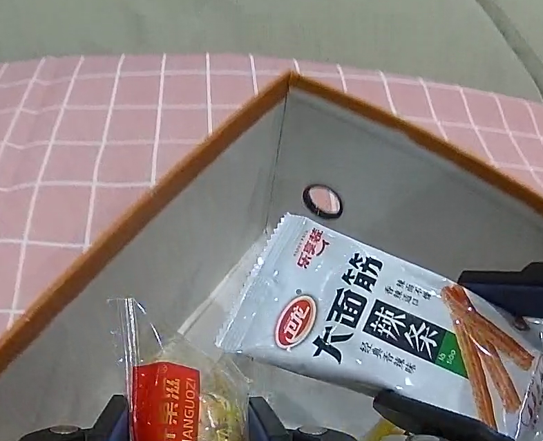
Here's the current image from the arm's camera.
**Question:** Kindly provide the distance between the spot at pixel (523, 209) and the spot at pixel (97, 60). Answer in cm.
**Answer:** About 36.1cm.

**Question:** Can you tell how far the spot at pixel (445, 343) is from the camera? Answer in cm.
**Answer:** About 18.1cm.

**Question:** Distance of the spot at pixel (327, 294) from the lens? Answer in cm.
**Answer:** About 19.2cm.

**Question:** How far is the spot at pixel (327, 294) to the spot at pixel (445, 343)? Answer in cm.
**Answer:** About 4.9cm.

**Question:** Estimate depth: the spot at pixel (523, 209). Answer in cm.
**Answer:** About 20.6cm.

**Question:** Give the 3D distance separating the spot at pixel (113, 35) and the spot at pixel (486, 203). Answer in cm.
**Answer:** About 38.4cm.

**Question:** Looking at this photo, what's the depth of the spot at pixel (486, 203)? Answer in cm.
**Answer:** About 21.6cm.

